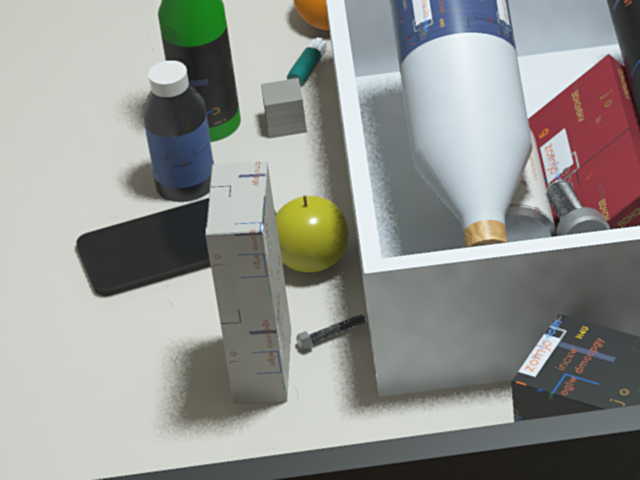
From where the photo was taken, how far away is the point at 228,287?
6.211ft

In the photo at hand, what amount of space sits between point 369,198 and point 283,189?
21.9cm

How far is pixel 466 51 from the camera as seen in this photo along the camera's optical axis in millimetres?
1951

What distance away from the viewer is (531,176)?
2.01m

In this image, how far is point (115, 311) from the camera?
6.756 feet

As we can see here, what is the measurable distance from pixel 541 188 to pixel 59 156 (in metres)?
0.43

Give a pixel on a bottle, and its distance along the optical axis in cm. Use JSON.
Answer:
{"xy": [177, 134], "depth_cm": 210.9}

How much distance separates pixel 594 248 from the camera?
1.88 m

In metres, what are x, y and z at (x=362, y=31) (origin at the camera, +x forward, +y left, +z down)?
(2.223, -0.035, -0.173)

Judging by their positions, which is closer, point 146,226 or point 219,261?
point 219,261

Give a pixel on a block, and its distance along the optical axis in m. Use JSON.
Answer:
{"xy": [284, 108], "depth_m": 2.187}

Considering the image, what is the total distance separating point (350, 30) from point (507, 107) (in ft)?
1.03

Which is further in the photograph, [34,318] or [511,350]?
[34,318]

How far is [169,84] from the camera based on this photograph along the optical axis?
6.855 feet

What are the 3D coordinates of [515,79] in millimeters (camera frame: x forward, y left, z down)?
(1962, -143, -117)

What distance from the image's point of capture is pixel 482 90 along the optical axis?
1936mm

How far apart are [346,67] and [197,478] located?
59.0cm

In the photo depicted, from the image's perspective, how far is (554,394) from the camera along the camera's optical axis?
72.89 inches

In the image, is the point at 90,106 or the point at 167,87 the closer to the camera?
the point at 167,87
